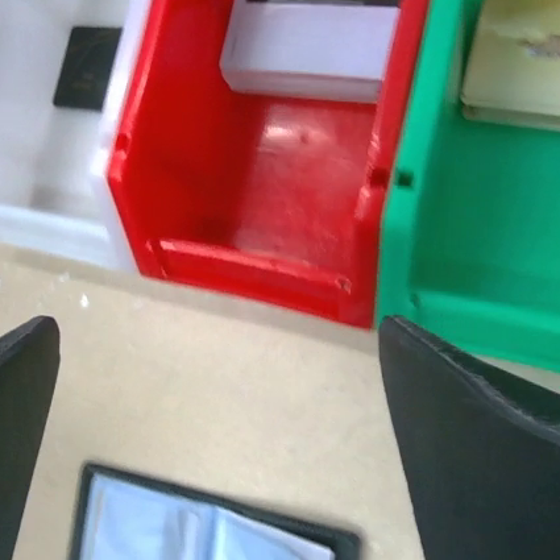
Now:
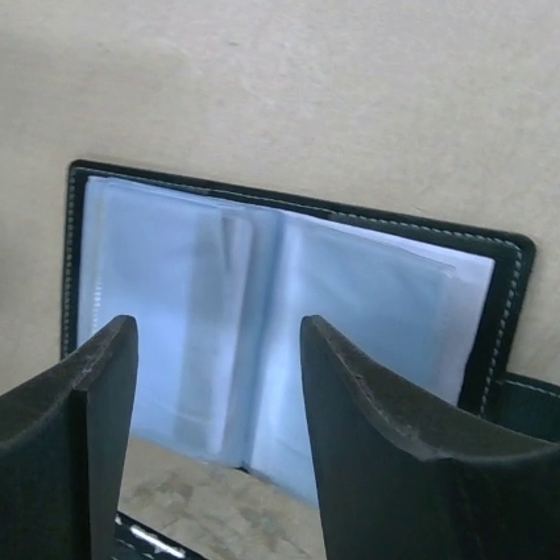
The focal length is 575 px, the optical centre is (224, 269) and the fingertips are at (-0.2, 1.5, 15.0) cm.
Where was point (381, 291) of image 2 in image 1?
out of view
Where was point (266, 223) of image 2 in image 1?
[206, 517]
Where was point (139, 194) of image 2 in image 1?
[126, 492]
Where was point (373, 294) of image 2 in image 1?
out of view
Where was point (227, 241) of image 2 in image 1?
[181, 528]
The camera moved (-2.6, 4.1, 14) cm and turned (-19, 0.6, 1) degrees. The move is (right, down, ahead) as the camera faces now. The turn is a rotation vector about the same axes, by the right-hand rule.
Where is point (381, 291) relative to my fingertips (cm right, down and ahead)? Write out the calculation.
In image 1: out of view, so can't triangulate
Depth by eye ≈ 17.2 cm
Right of the camera = (x - centre x) * depth / focal length = (381 - 224) * 17.2 / 575 = 4.7 cm
Down from the camera = (y - centre y) * depth / focal length = (291 - 269) * 17.2 / 575 = 0.7 cm
From the fingertips = (right, down, depth) - fingertips = (4.7, 0.7, 17.2) - (-0.2, 1.5, 15.0) = (4.9, -0.8, 2.2) cm
If I closed now, would that point be between the fingertips? no
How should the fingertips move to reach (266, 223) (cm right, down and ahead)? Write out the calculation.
In image 1: (206, 517)
Lens distortion: small
Without the rotation = (206, 517) rotated by (19, -0.6, -1) degrees = (204, 313)
Disparity in y = 313 - 223 = 90 px
Pixels from centre = 313 - 269 = 44 px
Depth = (focal length * move down - pixels from centre * move ahead) / disparity = (575 * 4.1 - 44 * 14) / 90 = (2357.5 - 616) / 90 = 1741.5 / 90 = 19.4 cm
Right of the camera = (x - centre x) * depth / focal length = (266 - 224) * 19.4 / 575 = 1.4 cm
Down from the camera = (y - centre y) * depth / focal length = (223 - 269) * 19.4 / 575 = -1.6 cm
From the fingertips = (right, down, depth) - fingertips = (1.4, -1.6, 19.4) - (-0.2, 1.5, 15.0) = (1.6, -3.1, 4.4) cm
If I closed now, would that point be between the fingertips? no
